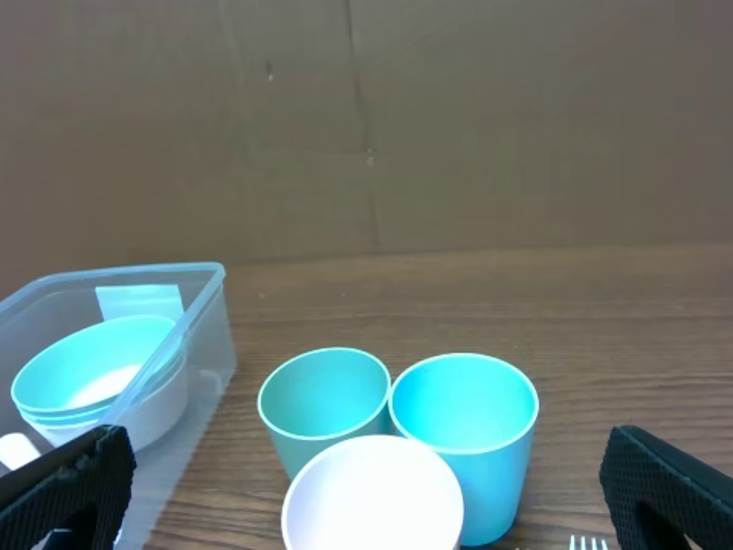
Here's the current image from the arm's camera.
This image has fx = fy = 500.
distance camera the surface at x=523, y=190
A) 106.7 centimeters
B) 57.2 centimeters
B) 57.2 centimeters

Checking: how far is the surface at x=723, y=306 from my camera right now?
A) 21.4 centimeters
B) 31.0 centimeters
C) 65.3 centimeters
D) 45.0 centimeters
D) 45.0 centimeters

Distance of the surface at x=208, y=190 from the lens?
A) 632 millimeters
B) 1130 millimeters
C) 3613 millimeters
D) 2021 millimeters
A) 632 millimeters

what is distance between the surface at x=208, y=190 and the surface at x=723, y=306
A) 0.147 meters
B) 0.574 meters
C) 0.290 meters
B) 0.574 meters

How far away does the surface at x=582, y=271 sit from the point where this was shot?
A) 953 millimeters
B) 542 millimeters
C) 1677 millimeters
B) 542 millimeters

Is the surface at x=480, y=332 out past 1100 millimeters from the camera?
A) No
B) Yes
A) No

